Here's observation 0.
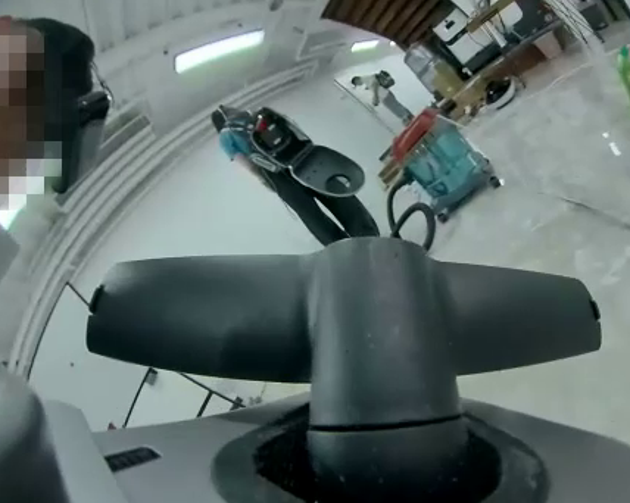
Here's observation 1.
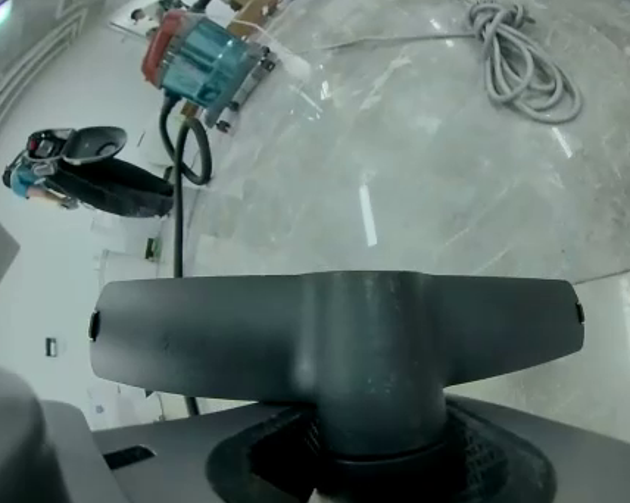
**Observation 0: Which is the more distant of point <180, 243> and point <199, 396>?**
Point <180, 243>

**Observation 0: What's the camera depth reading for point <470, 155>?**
Approximately 78 cm

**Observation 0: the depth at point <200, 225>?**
Approximately 281 cm

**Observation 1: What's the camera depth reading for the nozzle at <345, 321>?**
Approximately 7 cm

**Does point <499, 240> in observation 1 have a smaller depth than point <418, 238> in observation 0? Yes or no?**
Yes

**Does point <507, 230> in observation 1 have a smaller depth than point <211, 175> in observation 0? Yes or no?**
Yes

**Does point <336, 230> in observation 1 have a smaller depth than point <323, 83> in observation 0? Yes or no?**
Yes

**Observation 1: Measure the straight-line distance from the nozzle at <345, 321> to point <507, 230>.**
Approximately 16 cm

